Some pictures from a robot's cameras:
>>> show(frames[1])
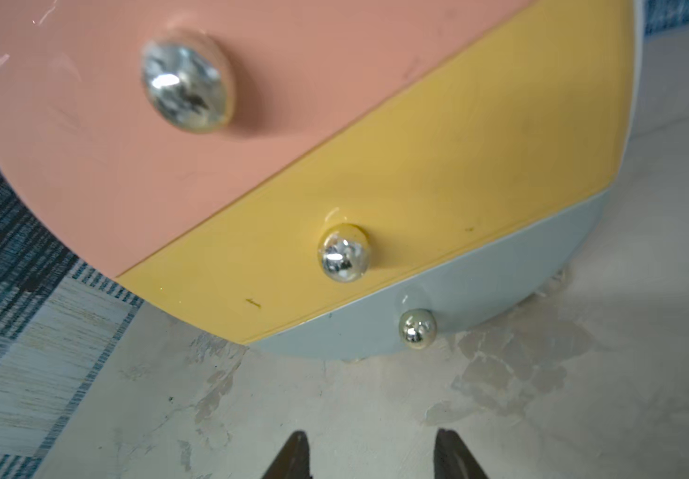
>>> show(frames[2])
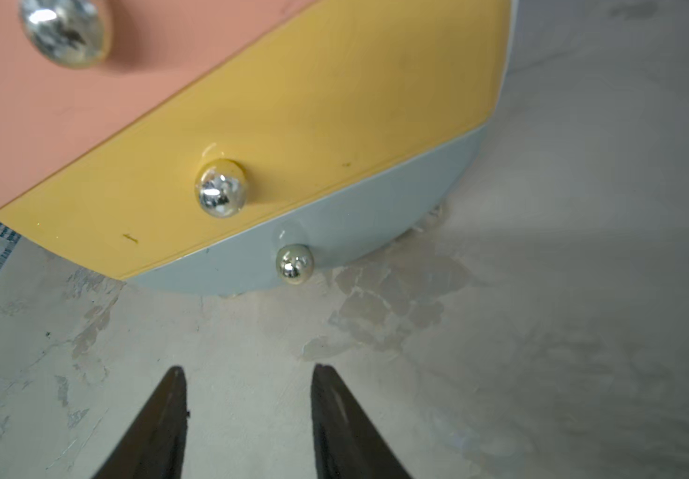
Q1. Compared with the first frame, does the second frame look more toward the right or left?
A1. Right

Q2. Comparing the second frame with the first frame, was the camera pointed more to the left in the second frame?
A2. No

